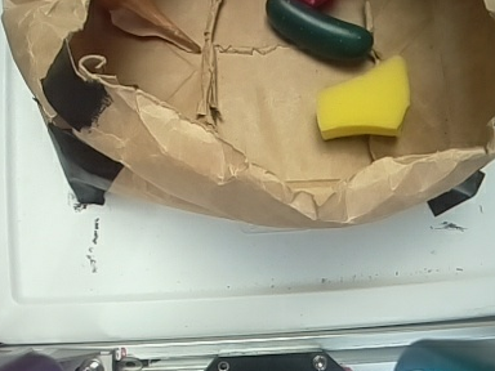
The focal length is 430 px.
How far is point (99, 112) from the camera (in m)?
0.168
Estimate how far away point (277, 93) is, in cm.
28.1
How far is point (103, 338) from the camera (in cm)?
27.7
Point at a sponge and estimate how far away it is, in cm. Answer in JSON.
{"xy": [369, 104], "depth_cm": 24.3}
